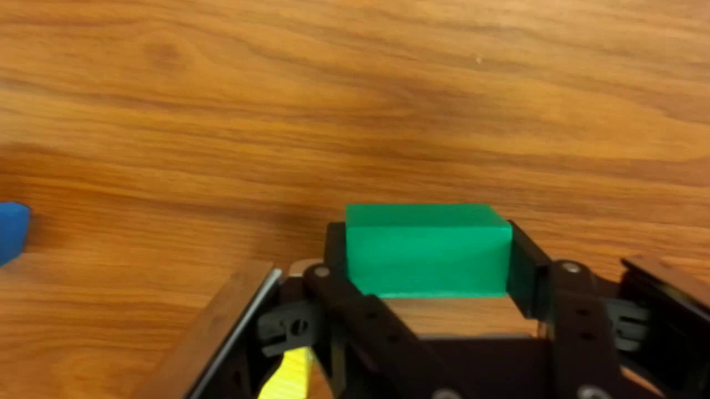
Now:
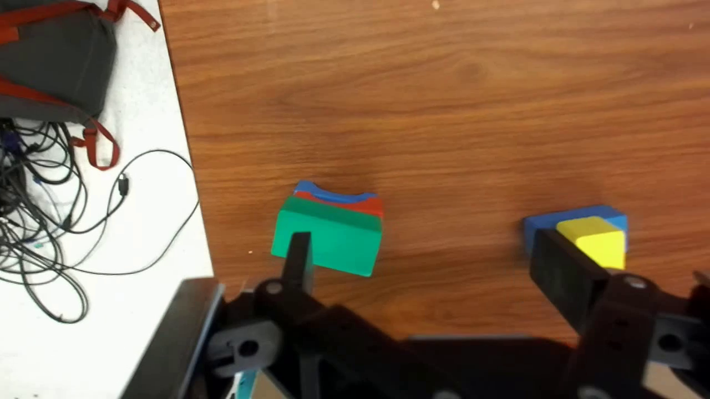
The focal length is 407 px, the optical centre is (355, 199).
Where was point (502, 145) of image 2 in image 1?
[212, 173]
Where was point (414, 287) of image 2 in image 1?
[90, 345]
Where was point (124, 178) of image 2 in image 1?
out of view
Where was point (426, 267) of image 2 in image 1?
[107, 322]
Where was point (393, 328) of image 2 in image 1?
[63, 394]
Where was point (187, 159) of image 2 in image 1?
hidden
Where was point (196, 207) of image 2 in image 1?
hidden
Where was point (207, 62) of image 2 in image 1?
out of view
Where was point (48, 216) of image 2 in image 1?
out of view
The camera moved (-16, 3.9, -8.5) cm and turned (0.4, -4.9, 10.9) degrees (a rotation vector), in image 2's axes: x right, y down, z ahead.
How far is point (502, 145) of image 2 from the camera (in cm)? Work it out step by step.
In image 1: (212, 173)
Lens distortion: small
Without the rotation = (212, 173) rotated by (-0.4, 4.9, -10.9) degrees = (248, 200)
Parallax in x = 248 - 502 = -254 px
Pixels from centre = 248 - 355 = -107 px
Depth = (focal length · move right - pixels from centre · move ahead) / parallax = (407 · (-16) - (-107) · (-8.5)) / (-254) = (-6512 - 909.5) / (-254) = -7421.5 / (-254) = 29.2 cm
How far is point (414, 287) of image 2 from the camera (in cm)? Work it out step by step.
In image 1: (90, 345)
Lens distortion: small
Without the rotation = (90, 345) rotated by (-0.4, 4.9, -10.9) degrees = (167, 384)
Parallax in x = 167 - 414 = -247 px
Pixels from centre = 167 - 355 = -188 px
Depth = (focal length · move right - pixels from centre · move ahead) / parallax = (407 · (-16) - (-188) · (-8.5)) / (-247) = (-6512 - 1598) / (-247) = -8110 / (-247) = 32.8 cm
